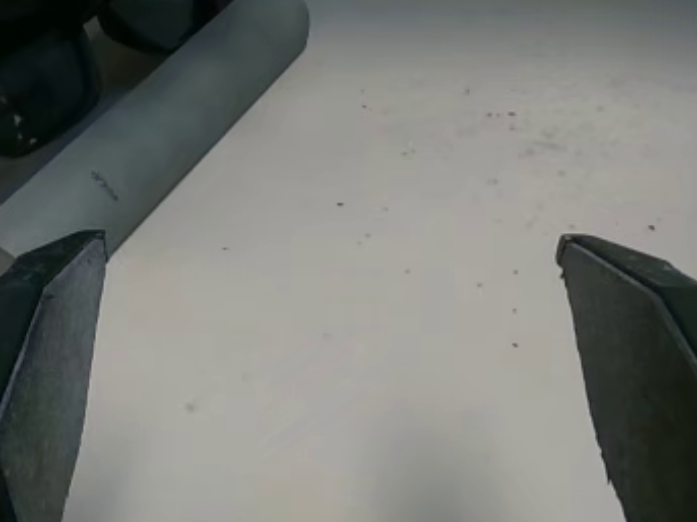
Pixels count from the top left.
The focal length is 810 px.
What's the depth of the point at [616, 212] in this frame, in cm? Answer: 24.0
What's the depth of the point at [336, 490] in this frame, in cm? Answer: 18.1
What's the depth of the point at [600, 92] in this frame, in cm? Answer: 28.0
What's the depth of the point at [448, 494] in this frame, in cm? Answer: 18.1
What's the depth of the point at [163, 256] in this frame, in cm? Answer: 22.5
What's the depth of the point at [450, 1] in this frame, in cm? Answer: 32.2
